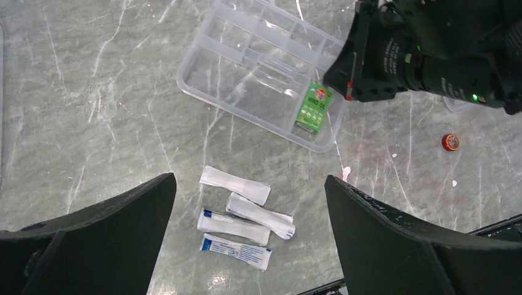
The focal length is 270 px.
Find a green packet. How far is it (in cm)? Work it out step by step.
Position in the image: (313, 108)
Opposite edges: (305, 130), (323, 86)
Apparent size = √((323 - 305)² + (130 - 86)²) = 48 px
Physical size ≈ 6.7 cm
Depth = focal length × physical size / apparent size = 270 × 6.7 / 48 = 37.7 cm
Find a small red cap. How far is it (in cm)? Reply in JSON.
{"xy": [451, 141], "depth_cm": 39.4}
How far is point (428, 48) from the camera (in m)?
0.17
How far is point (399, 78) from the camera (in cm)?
23.9
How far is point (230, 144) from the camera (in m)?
0.33
